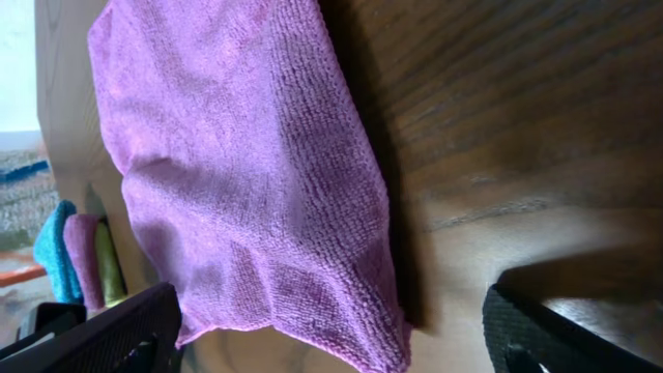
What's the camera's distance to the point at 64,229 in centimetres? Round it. Somewhere near 44 centimeters.
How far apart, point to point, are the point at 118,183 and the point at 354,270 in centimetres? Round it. ~36 centimeters
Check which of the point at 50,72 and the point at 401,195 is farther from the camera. The point at 50,72 is the more distant one.
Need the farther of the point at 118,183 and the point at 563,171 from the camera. The point at 118,183 is deeper.
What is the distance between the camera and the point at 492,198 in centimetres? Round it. Close to 9 centimeters.
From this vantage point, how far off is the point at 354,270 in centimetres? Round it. Close to 10 centimeters.
